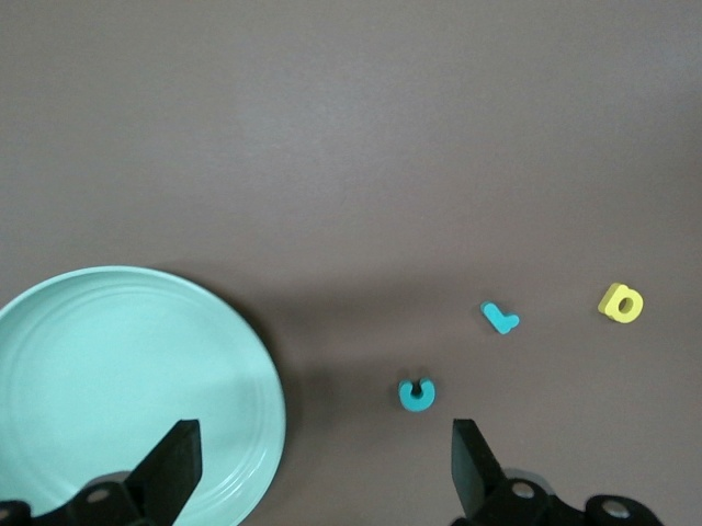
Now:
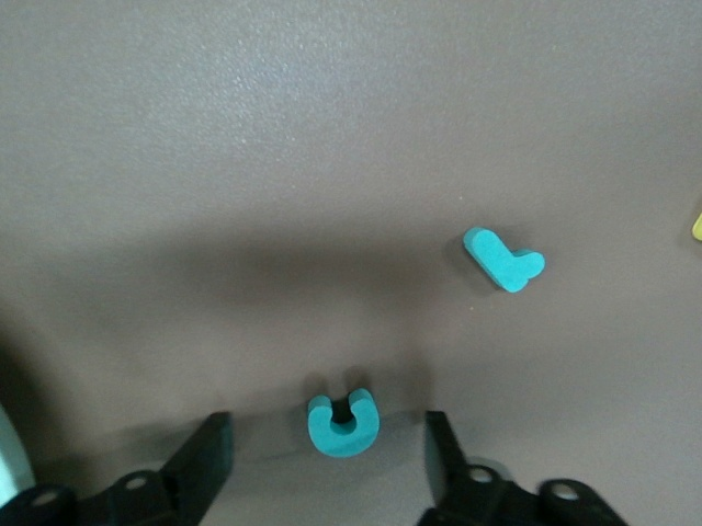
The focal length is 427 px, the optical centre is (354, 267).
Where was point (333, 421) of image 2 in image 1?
[412, 392]
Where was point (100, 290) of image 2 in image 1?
[310, 321]
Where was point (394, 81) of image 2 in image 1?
[450, 234]
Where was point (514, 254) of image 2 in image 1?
[504, 315]
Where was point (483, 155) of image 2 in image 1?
[490, 267]
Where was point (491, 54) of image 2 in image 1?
[496, 223]
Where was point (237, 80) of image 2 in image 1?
[381, 232]
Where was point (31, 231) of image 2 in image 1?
[285, 293]
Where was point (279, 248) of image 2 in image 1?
[392, 306]
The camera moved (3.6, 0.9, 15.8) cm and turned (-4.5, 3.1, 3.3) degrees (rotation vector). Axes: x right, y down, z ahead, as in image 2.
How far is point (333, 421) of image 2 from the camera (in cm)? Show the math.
Same point in image 1: (412, 392)
Lens distortion: small
Without the rotation = (412, 392) rotated by (4.5, -3.1, -3.3) degrees = (394, 353)
Shift in y = 353 - 421 = -68 px
Pixels from centre = 353 - 267 = 86 px
Depth = (focal length × move down - pixels from centre × move ahead) / shift = (427 × 0.9 - 86 × 15.8) / (-68) = (384.3 - 1358.8) / (-68) = -974.5 / (-68) = 14.3 cm
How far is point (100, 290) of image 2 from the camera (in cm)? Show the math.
Same point in image 1: (310, 321)
Lens distortion: small
Without the rotation = (310, 321) rotated by (4.5, -3.1, -3.3) degrees = (289, 291)
Shift in x = 289 - 100 = 189 px
Pixels from centre = 289 - 354 = -65 px
Depth = (focal length × move right - pixels from centre × move ahead) / shift = (427 × 3.6 - (-65) × 15.8) / 189 = (1537.2 - (-1027)) / 189 = 2564.2 / 189 = 13.6 cm
